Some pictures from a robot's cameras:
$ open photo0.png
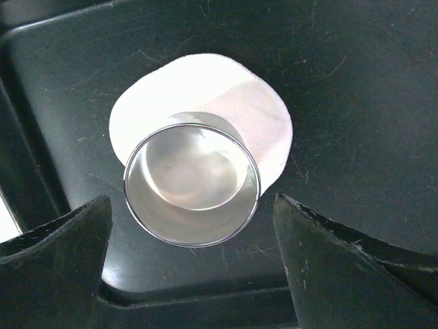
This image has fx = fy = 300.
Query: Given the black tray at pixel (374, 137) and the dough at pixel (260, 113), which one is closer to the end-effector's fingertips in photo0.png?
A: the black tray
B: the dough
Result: B
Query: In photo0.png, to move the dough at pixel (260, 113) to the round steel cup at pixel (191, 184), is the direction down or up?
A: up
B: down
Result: B
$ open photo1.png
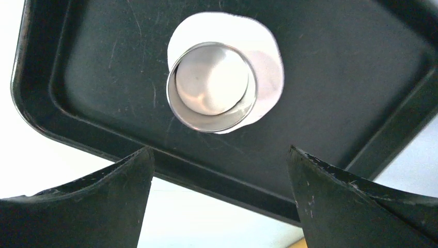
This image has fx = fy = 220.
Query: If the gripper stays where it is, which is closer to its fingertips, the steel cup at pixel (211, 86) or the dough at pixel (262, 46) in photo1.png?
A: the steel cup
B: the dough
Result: A
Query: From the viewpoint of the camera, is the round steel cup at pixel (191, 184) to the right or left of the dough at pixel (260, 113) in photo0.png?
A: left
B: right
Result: A
